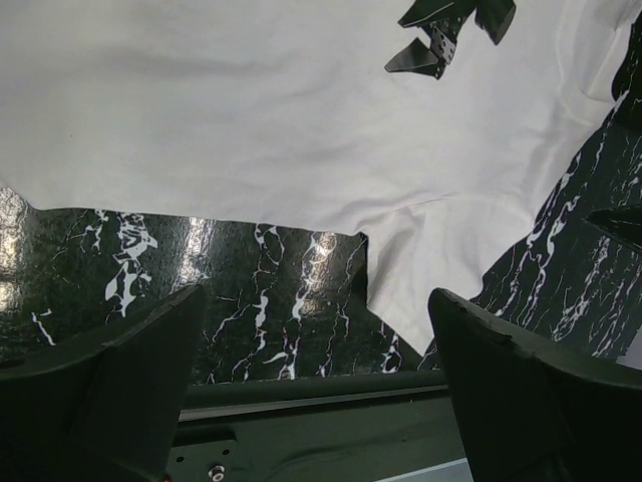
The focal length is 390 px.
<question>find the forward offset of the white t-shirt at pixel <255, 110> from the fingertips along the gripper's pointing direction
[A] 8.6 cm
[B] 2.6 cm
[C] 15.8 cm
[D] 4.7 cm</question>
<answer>[C]</answer>
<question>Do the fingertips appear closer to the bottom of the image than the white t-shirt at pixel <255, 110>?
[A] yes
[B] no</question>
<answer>[A]</answer>
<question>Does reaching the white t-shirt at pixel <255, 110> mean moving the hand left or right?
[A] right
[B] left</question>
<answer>[B]</answer>
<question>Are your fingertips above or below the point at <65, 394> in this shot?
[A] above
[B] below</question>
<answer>[A]</answer>
